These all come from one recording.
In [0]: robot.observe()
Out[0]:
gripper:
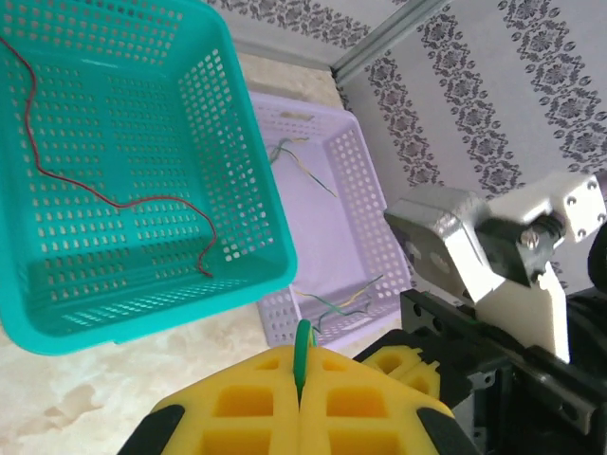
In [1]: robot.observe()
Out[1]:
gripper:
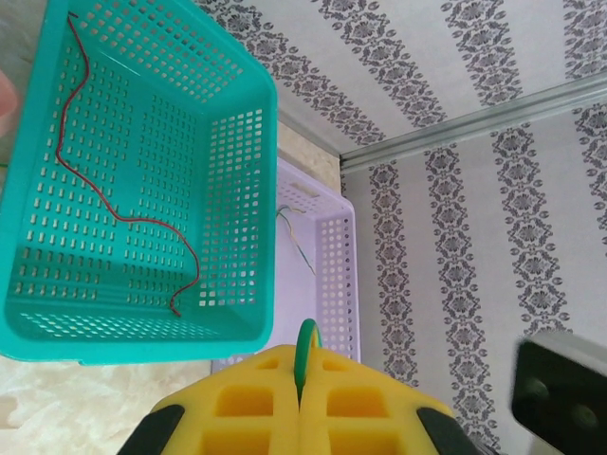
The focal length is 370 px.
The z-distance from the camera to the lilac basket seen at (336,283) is 0.658 m.
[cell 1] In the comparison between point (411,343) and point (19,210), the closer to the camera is point (19,210).
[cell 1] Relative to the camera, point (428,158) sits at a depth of 0.812 m.
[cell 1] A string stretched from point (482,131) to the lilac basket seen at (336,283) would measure 0.433 m.
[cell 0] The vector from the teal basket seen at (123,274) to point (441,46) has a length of 0.680 m.
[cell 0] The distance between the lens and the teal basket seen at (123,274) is 0.385 m.
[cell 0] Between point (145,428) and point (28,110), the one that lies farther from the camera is point (28,110).
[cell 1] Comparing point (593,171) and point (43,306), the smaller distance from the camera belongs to point (43,306).
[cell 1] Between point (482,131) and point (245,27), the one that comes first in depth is point (245,27).
